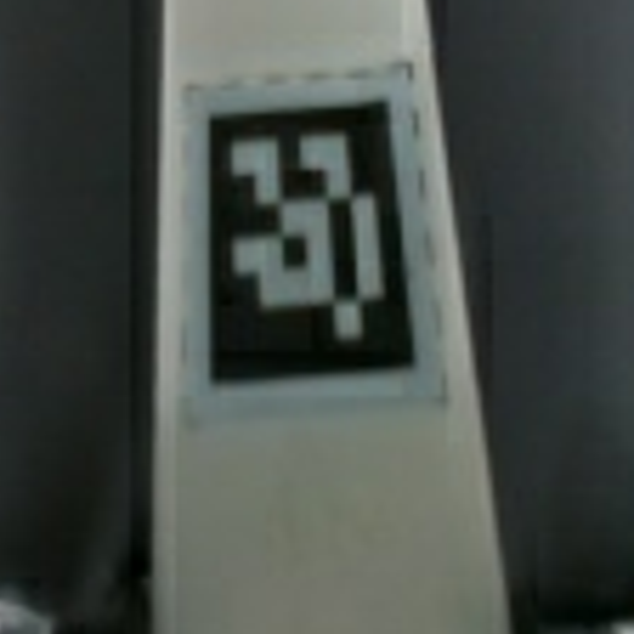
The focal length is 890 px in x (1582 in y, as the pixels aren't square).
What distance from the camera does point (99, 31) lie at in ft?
1.037

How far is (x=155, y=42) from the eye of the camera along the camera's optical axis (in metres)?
0.320

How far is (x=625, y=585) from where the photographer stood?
514 millimetres

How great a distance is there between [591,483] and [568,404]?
0.043 m

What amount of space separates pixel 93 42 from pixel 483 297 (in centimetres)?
18.1

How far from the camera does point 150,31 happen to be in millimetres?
318

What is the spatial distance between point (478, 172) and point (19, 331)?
0.198m

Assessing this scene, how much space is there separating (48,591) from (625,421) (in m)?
0.297

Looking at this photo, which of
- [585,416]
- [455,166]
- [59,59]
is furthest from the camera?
[585,416]

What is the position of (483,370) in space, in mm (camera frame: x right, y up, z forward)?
(77, -14, 420)

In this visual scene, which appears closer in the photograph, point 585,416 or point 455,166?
point 455,166

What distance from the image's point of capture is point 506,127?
13.94 inches

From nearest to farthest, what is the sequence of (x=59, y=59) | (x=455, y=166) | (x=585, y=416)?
(x=59, y=59), (x=455, y=166), (x=585, y=416)

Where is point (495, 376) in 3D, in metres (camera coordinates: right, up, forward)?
(0.083, -0.015, 0.423)

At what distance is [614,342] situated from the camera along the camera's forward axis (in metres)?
0.419

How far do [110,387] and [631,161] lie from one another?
0.756 feet

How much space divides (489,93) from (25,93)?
17.6 cm

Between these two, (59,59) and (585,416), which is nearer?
(59,59)

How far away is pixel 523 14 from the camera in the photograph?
33.0 centimetres

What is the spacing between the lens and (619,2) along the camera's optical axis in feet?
1.090

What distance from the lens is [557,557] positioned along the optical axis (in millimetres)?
496

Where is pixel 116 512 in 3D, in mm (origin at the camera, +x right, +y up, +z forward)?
(-100, -55, 445)
